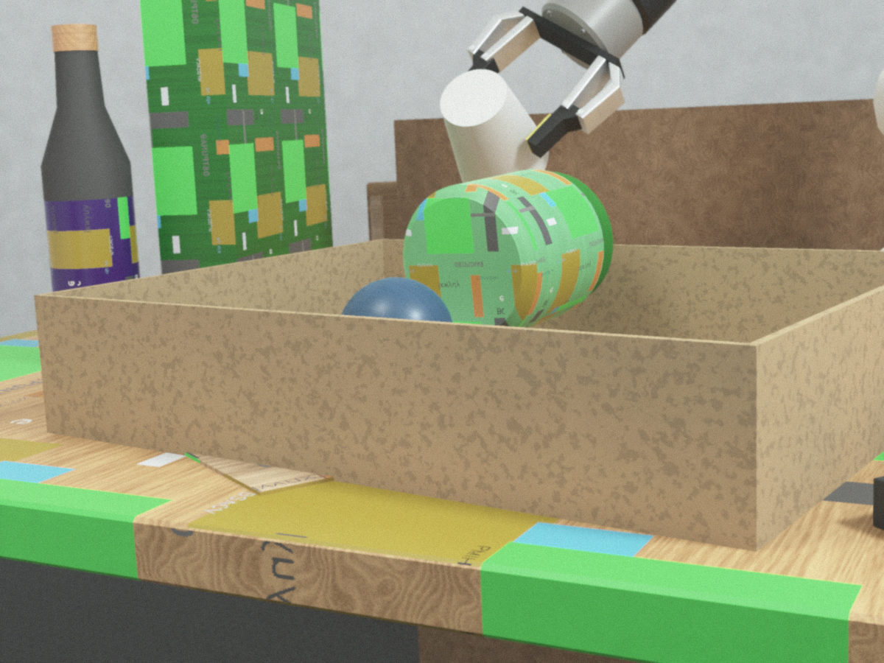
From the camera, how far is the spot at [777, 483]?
46.5 cm.
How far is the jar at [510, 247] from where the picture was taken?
65.9 cm.
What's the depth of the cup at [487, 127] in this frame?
90.1 cm.
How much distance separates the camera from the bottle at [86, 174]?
84.1 cm.
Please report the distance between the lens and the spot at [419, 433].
53.2 cm.
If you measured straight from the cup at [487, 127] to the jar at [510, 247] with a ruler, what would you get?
26.3 cm.
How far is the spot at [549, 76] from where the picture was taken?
395.2 cm.
